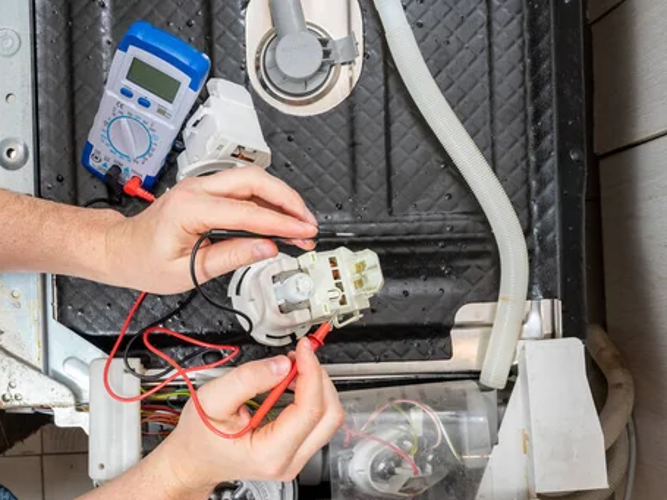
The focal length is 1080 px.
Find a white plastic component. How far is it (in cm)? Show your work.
Pixel: (304, 292)
Endpoints: (235, 308), (381, 273)
Span in pixels = sqrt((381 - 235)^2 + (308 - 273)^2) = 150 px
Actual span ≈ 11.5 cm
Depth = focal length * actual span / span in pixels = 1080 * 11.5 / 150 = 82.8 cm
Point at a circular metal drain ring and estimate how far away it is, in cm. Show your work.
Pixel: (288, 84)
Endpoints: (255, 59), (332, 87)
Span in pixels = sqrt((332 - 255)^2 + (87 - 59)^2) = 82 px
Actual span ≈ 6.9 cm
Depth = focal length * actual span / span in pixels = 1080 * 6.9 / 82 = 90.9 cm
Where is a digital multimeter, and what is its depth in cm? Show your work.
Pixel: (144, 103)
Endpoints: (103, 178), (172, 35)
Span in pixels = sqrt((172 - 103)^2 + (178 - 35)^2) = 159 px
Actual span ≈ 13.1 cm
Depth = focal length * actual span / span in pixels = 1080 * 13.1 / 159 = 89.0 cm
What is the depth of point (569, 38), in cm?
92.1
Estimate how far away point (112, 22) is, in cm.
92.3
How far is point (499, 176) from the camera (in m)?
0.930
